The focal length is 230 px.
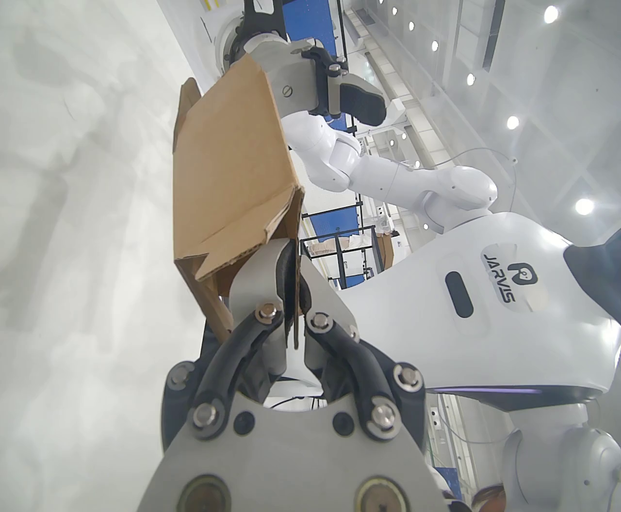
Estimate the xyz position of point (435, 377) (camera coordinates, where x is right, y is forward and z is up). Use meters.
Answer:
(0.209, 0.339, -0.176)

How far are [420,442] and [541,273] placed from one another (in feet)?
1.188

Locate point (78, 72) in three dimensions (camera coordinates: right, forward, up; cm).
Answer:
(-24.1, 22.8, 20.8)

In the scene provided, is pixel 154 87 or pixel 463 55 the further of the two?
pixel 463 55

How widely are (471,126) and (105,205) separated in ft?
17.970

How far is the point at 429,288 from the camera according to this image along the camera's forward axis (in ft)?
1.194

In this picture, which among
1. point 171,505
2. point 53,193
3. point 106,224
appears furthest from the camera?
point 106,224

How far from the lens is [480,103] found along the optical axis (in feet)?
12.094

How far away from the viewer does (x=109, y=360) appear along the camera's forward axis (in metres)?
0.226

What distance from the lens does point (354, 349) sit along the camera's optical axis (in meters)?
0.076

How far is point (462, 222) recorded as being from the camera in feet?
1.433

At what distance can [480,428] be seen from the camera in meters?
3.683

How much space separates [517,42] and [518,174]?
5.910 feet

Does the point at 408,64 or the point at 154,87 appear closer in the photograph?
the point at 154,87

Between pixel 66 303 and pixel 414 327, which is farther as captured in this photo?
pixel 414 327

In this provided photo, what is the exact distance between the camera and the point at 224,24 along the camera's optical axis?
0.701 feet

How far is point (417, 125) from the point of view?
4.932 meters

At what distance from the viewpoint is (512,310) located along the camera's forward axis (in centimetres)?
27.3

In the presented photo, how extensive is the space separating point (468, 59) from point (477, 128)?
3.666 ft

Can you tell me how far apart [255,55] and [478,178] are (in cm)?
46.6

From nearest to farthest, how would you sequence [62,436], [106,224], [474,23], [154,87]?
[62,436]
[106,224]
[154,87]
[474,23]

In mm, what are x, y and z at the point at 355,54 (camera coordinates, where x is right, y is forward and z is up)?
(1437, 5379, 4998)

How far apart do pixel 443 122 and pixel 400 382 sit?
6059 mm
